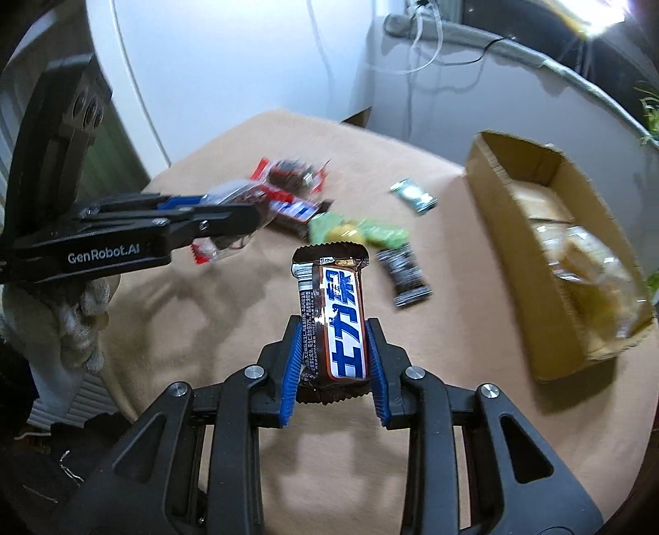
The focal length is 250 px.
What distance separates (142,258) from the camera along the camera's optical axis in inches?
3.08

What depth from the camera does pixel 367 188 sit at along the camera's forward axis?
26.1 cm

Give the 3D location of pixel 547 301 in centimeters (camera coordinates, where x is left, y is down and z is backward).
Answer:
(-15.0, 2.9, -12.6)

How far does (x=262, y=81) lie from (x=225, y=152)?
189 mm

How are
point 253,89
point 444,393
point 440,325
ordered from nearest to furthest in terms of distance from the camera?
point 444,393
point 440,325
point 253,89

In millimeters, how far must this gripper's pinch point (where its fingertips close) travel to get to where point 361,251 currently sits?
43

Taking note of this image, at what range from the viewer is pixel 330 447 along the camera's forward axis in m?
0.128

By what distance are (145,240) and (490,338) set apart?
0.726 ft

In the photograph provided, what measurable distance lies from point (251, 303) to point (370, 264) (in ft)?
0.328

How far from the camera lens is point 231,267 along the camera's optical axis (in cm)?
21.0

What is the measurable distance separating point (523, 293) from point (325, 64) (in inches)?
23.59

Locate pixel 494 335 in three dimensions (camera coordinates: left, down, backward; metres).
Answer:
(-0.127, 0.059, -0.162)

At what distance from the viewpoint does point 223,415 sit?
2.19 inches

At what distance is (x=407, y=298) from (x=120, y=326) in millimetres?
264

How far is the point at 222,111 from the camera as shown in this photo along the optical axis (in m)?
0.359

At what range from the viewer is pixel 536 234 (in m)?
0.137

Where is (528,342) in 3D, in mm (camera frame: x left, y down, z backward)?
(-159, 67, -150)

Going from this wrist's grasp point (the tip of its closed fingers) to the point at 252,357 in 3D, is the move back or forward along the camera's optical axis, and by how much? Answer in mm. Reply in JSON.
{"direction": "forward", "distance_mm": 35}

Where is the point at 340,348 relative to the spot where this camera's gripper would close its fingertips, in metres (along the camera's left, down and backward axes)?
(-0.002, 0.001, 0.027)

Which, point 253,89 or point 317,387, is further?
point 253,89

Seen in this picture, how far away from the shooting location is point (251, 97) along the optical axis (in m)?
0.388

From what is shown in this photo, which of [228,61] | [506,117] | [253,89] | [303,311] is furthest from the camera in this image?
[506,117]

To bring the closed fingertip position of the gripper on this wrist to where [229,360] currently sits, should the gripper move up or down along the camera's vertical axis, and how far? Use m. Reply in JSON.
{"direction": "down", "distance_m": 0.036}

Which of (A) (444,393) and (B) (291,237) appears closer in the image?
(A) (444,393)

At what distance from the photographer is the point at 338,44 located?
1.467 ft

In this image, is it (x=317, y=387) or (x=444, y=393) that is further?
(x=317, y=387)

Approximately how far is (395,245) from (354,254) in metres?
0.089
